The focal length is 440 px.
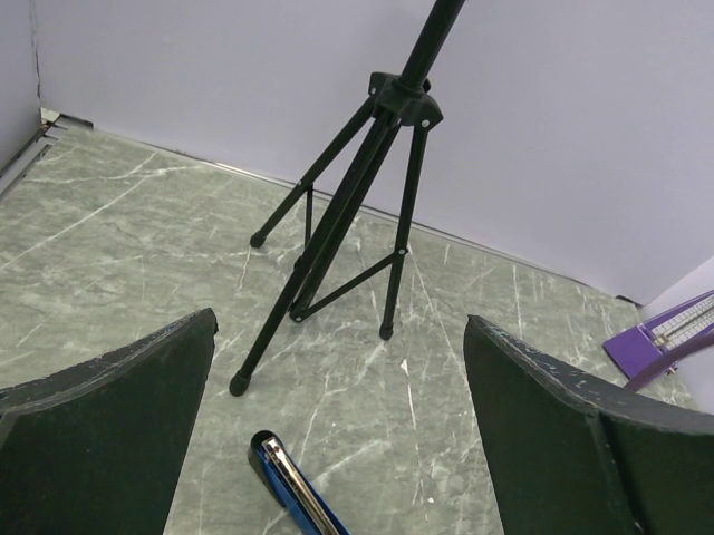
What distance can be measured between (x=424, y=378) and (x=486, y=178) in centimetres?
36.9

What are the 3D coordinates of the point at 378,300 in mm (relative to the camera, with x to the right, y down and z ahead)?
(33, 43, 628)

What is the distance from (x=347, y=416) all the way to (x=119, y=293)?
0.928 ft

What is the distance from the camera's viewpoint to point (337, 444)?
0.46m

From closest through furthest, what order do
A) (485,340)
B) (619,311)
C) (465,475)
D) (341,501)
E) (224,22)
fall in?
(485,340) → (341,501) → (465,475) → (224,22) → (619,311)

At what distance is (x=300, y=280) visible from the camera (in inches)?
15.51

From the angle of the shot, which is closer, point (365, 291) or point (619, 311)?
point (365, 291)

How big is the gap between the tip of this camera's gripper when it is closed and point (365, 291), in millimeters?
481

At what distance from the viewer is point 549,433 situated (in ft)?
0.27

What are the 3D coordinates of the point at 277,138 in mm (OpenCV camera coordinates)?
(-122, -205, 678)

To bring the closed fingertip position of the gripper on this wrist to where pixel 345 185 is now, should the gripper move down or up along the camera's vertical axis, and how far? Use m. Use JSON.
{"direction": "up", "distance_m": 0.088}

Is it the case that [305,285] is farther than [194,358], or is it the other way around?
[305,285]

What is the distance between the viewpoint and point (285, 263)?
0.60m

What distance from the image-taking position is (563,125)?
67.1cm

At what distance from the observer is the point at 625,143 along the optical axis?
692 mm

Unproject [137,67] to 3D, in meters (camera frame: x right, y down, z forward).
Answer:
(-0.299, -0.279, 0.594)

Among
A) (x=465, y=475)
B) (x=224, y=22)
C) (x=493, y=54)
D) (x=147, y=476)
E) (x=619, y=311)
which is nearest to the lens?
(x=147, y=476)

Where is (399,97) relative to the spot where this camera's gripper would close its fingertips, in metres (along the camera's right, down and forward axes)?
(0.040, -0.151, 0.185)

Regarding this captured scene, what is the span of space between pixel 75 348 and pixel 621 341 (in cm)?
80.7

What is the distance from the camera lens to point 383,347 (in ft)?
1.88

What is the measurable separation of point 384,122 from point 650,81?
51.7 cm

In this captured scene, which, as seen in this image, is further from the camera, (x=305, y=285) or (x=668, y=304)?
(x=668, y=304)

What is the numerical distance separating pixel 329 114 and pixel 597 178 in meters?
0.47

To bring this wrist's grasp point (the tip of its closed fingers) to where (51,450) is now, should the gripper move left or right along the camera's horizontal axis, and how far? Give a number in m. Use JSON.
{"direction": "left", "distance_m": 0.043}

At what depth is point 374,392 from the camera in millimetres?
519

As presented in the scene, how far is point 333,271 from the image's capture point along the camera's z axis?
63.3cm

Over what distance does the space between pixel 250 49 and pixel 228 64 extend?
1.50 inches
